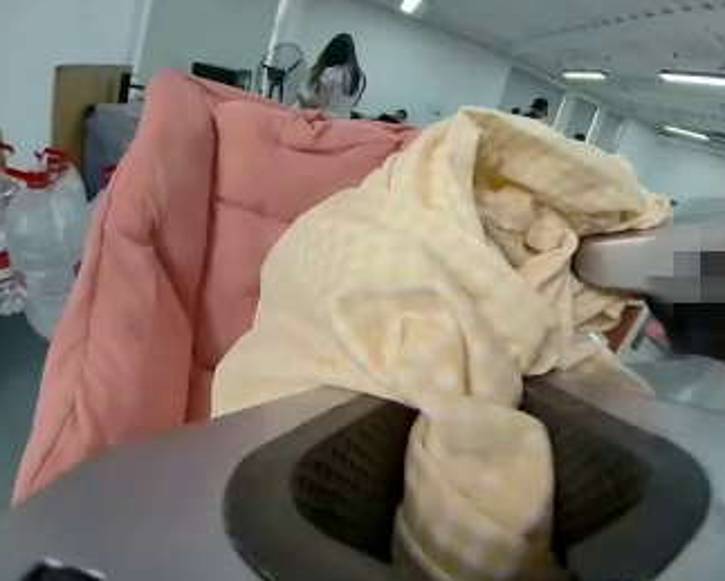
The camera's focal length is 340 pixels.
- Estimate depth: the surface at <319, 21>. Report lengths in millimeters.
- 4471 millimeters.
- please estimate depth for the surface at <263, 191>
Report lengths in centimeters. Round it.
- 66 centimeters.
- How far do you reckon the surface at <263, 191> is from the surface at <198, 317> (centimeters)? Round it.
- 26 centimeters.
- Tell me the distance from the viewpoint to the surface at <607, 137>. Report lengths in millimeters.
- 4639 millimeters.
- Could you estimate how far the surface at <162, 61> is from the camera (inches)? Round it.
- 85 inches.
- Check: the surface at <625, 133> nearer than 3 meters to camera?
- Nope.
